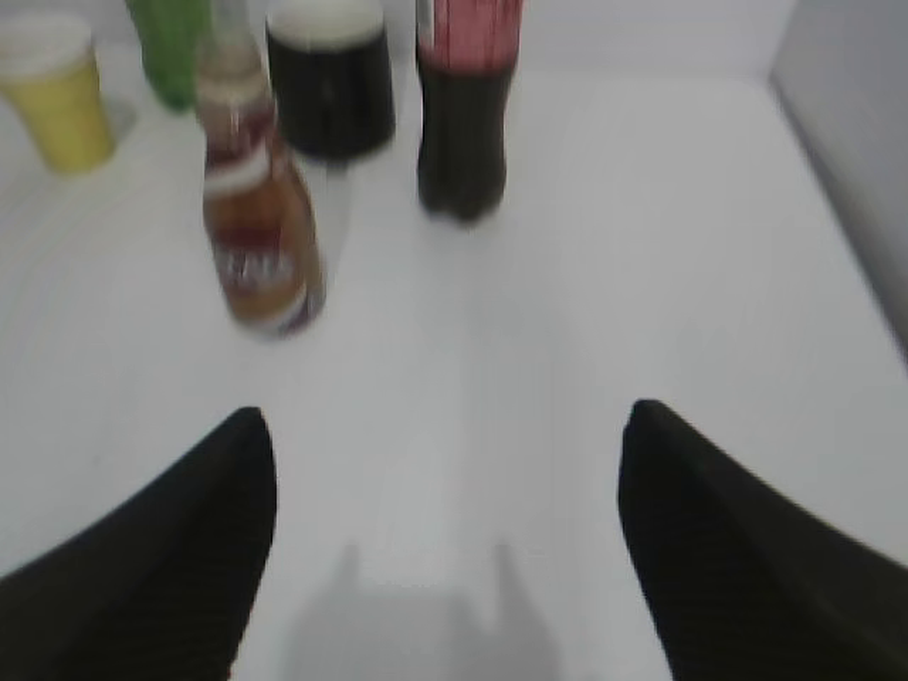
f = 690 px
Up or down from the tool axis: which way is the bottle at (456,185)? down
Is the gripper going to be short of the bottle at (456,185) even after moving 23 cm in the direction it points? yes
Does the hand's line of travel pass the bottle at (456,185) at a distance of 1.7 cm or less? no
